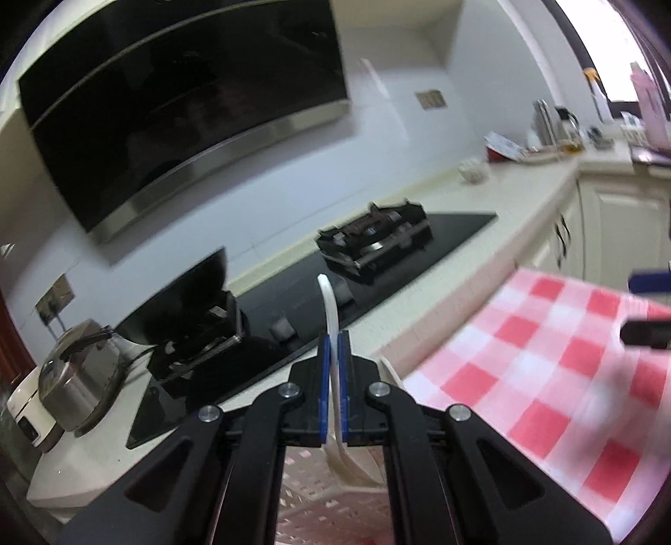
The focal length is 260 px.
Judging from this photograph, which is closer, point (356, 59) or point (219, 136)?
point (219, 136)

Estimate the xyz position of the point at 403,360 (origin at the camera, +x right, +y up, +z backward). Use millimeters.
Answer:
(90, -109, -315)

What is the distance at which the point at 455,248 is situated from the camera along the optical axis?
0.400 metres

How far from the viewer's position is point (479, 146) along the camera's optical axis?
1075 millimetres

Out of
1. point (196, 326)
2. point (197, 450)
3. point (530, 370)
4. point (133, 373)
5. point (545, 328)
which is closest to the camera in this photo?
point (197, 450)

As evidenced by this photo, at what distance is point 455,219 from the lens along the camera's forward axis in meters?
0.502

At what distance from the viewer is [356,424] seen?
0.069 meters

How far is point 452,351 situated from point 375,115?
89.2cm

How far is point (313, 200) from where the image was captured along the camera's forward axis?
0.831m

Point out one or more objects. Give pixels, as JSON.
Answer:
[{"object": "white spoon", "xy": [331, 319]}]

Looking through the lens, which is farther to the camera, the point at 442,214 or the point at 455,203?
the point at 455,203

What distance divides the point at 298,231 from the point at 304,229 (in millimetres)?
21

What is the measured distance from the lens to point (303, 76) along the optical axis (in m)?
0.577

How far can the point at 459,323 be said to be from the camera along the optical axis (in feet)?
1.163

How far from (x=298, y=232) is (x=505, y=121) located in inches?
42.83

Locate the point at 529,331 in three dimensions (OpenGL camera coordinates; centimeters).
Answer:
(27.4, -7.8, -28.3)

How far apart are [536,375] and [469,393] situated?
89mm

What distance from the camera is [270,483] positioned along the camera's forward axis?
1.75 inches
